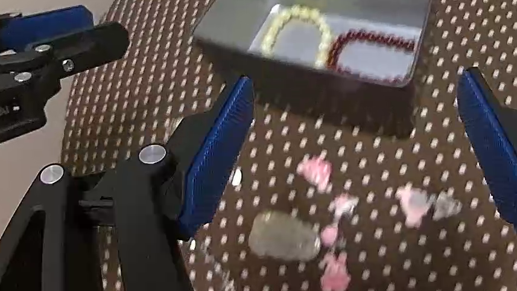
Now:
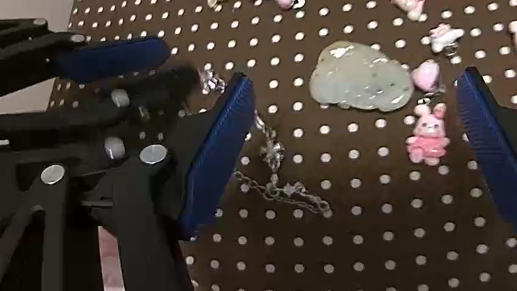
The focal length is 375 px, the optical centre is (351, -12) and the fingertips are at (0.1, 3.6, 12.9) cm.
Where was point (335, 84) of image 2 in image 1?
[266, 242]
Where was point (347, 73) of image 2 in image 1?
[274, 234]
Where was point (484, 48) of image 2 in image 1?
[376, 210]
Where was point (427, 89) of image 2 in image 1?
[331, 245]
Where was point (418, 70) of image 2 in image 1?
[325, 231]
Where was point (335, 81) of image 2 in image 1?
[265, 240]
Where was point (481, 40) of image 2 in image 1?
[374, 204]
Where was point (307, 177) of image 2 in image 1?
out of view
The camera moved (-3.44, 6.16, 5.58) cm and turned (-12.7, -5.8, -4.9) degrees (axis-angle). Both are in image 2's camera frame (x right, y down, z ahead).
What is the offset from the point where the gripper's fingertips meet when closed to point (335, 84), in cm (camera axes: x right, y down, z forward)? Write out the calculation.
Match in image 1: (266, 242)
Lens distortion: too large to triangulate
Depth by eye ~ 15.7 cm
Right of the camera = (x - centre x) * depth / focal length = (335 - 351) * 15.7 / 375 = -0.7 cm
Down from the camera = (y - centre y) * depth / focal length = (84 - (-12)) * 15.7 / 375 = 4.0 cm
From the fingertips = (right, down, depth) - fingertips = (-0.7, 4.0, 15.7) - (0.1, 3.6, 12.9) = (-0.8, 0.4, 2.8) cm
Is that point where the fingertips would close? no
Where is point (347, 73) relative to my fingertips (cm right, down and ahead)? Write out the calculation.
Match in image 1: (274, 234)
Lens distortion: too large to triangulate
Depth by eye ~ 15.8 cm
Right of the camera = (x - centre x) * depth / focal length = (347 - 351) * 15.8 / 375 = -0.2 cm
Down from the camera = (y - centre y) * depth / focal length = (73 - (-12)) * 15.8 / 375 = 3.6 cm
From the fingertips = (right, down, depth) - fingertips = (-0.2, 3.6, 15.8) - (0.1, 3.6, 12.9) = (-0.3, 0.0, 2.9) cm
Is that point where the fingertips would close? no
